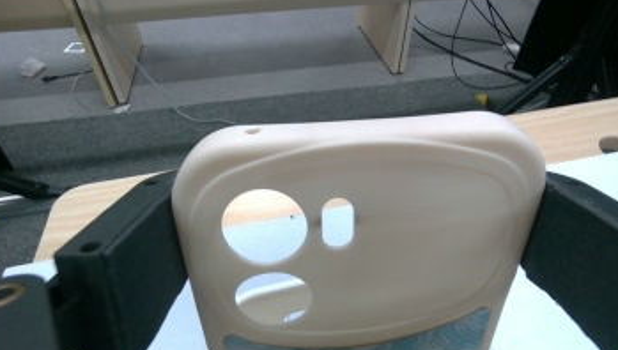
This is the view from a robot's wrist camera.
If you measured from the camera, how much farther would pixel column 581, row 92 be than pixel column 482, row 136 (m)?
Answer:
1.17 metres
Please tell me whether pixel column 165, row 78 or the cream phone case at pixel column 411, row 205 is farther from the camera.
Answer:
pixel column 165, row 78
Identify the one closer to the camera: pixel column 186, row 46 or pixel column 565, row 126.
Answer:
pixel column 565, row 126
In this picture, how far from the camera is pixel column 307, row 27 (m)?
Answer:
2.09 metres
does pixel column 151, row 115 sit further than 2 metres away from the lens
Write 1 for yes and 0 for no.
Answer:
0
